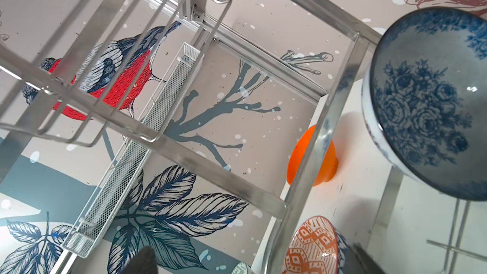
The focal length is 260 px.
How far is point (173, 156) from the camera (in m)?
0.175
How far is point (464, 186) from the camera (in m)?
0.161
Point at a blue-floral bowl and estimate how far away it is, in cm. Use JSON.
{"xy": [449, 85], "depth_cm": 20.4}
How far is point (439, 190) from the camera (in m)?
0.145
